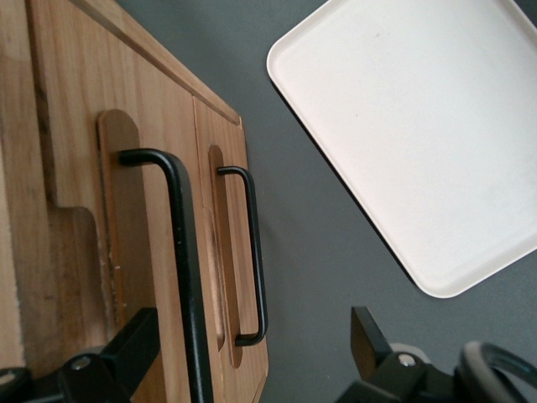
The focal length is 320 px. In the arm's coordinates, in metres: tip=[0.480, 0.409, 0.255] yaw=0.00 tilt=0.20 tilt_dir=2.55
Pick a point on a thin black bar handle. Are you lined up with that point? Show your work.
Thin black bar handle: pixel (183, 252)
Where the gripper would land: (301, 239)
Offset right in the picture ≈ -0.033 m
Offset up in the picture ≈ 0.029 m, ignoring height (the point only appears below the landing spot because of the viewpoint)
Picture right, in the arm's axes = (cos(yaw), sin(yaw)) = (cos(0.00), sin(0.00)) = (1.000, 0.000)
Picture up, in the arm's axes = (-sin(yaw), cos(yaw)) = (0.000, 1.000)
Move = offset right * picture right + offset up * picture up = -0.033 * (1.000, 0.000) + 0.029 * (0.000, 1.000) = (-0.033, 0.029) m
Target = tip + move = (0.480, 0.409) + (-0.033, 0.029) = (0.447, 0.438) m
Length of the move = sqrt((-0.033)^2 + 0.029^2) = 0.044 m
Lined up (within 0.02 m)? 0.044 >= 0.02, so no
